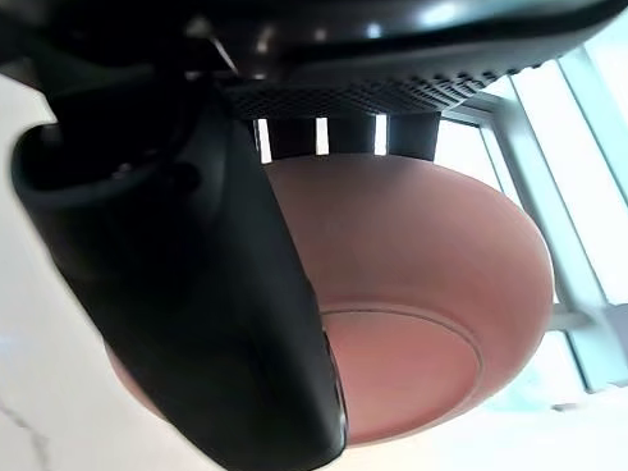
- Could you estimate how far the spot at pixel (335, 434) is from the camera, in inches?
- 3 in
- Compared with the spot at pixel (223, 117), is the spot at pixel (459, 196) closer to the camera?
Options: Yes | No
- No
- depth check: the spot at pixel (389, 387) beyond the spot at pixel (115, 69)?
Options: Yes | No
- Yes
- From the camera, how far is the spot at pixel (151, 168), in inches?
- 2 in
